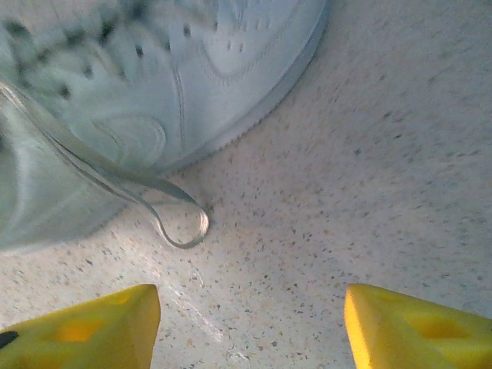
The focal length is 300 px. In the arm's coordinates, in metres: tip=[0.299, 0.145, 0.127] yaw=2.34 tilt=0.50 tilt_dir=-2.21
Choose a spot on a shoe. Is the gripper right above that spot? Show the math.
Shoe: pixel (141, 88)
Going straight down, the gripper lands at: (266, 242)
Offset right in the picture ≈ -0.055 m
Offset up in the picture ≈ 0.084 m
Picture right, in the arm's axes = (cos(yaw), sin(yaw)) = (cos(2.34), sin(2.34)) = (-0.696, 0.718)
Picture up, in the arm's axes = (-sin(yaw), cos(yaw)) = (-0.718, -0.696)
Move = offset right × picture right + offset up × picture up = -0.055 × (-0.696, 0.718) + 0.084 × (-0.718, -0.696) = (-0.022, -0.098) m
New position = tip + move = (0.299, 0.145) + (-0.022, -0.098) = (0.277, 0.047) m
Length of the move = √((-0.022)² + (-0.098)²) = 0.100 m
Lined up (within 0.02 m)? 0.100 ≥ 0.02, so no
